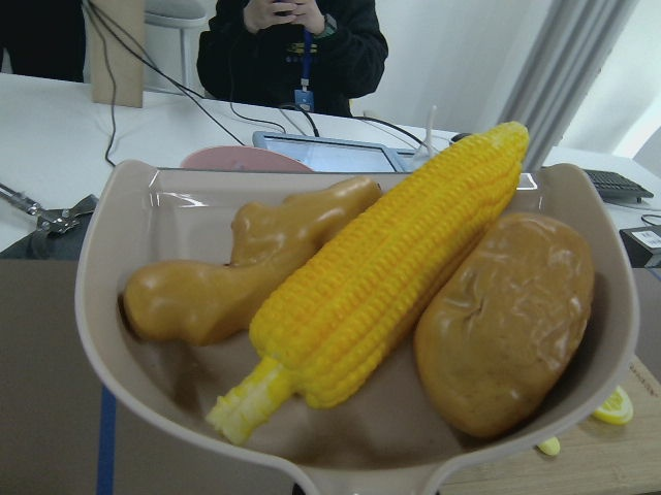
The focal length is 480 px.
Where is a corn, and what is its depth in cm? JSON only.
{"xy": [326, 327], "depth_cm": 14.4}
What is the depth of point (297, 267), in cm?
17.7
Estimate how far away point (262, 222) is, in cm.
19.6
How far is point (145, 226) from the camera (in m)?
0.226
